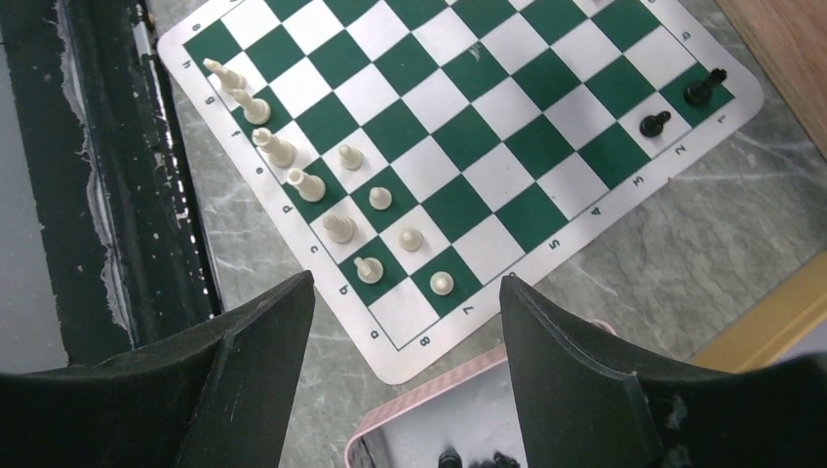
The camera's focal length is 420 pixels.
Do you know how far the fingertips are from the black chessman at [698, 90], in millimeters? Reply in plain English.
The Euclidean distance from the gripper fingertips to the black chessman at [698, 90] is 269 millimeters.

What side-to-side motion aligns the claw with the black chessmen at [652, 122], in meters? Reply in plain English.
Measured left/right from the fingertips, the black chessmen at [652, 122] sits 0.164 meters to the right.

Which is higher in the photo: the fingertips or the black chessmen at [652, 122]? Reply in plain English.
The black chessmen at [652, 122] is higher in the photo.

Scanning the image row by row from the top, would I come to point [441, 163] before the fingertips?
Yes.

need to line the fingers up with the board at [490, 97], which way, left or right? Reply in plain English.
To reach the board at [490, 97], the hand has to go right.

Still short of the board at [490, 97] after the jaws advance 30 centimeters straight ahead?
No.

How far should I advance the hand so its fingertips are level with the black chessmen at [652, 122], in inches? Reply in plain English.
The black chessmen at [652, 122] lies ahead of the gripper tips, along the gripper axis, by 6.4 inches.

